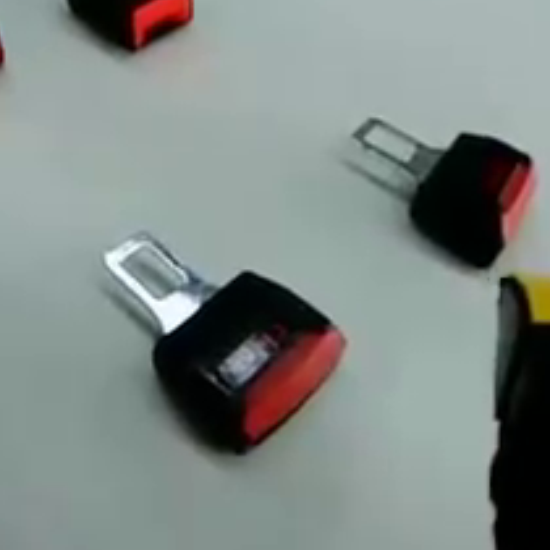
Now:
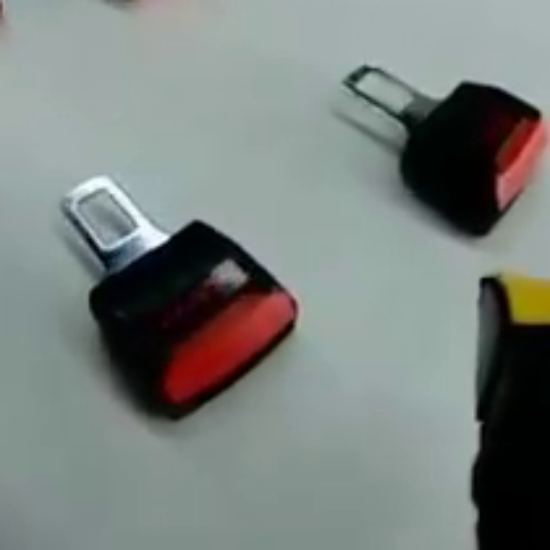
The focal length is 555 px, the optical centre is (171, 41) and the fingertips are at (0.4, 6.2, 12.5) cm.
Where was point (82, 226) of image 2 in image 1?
[129, 283]
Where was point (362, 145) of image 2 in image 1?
[373, 193]
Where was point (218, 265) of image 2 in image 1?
[275, 311]
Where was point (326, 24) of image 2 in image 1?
[321, 75]
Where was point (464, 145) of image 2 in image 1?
[473, 191]
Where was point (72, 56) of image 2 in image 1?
[79, 109]
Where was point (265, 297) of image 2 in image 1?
[321, 336]
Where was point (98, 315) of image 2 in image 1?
[167, 367]
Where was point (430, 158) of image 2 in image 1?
[438, 203]
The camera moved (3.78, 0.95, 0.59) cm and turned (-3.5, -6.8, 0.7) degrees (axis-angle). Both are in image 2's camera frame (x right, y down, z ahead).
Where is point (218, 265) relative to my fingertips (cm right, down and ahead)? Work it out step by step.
Same point in image 1: (275, 311)
Lens distortion: noticeable, but triangulation still works here
With the camera's turn undone = (275, 311) rotated by (3.5, 6.8, -0.7) degrees = (344, 276)
Shift in x = 344 − 218 = 126 px
Pixels from centre = 344 − 171 = 173 px
Depth = (focal length × move right − pixels from centre × move ahead) ÷ shift = (555 × 3.78 − 173 × 0.59) ÷ 126 = (2097.9 − 102.07) ÷ 126 = 1995.83 ÷ 126 = 15.8 cm
Right of the camera ≈ 1.4 cm
Down from the camera ≈ 6.8 cm
Offset = (right, down, depth) − fingertips = (1.4, 6.8, 15.8) − (0.4, 6.2, 12.5) = (1.0, 0.6, 3.3) cm
Is that point where the fingertips would close? no
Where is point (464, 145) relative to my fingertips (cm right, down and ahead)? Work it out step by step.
Same point in image 1: (473, 191)
Lens distortion: too large to triangulate
Depth by eye ≈ 17.1 cm
Right of the camera ≈ 10.2 cm
Down from the camera ≈ 3.6 cm
Offset = (right, down, depth) − fingertips = (10.2, 3.6, 17.1) − (0.4, 6.2, 12.5) = (9.8, -2.6, 4.6) cm
Is that point where the fingertips would close? no
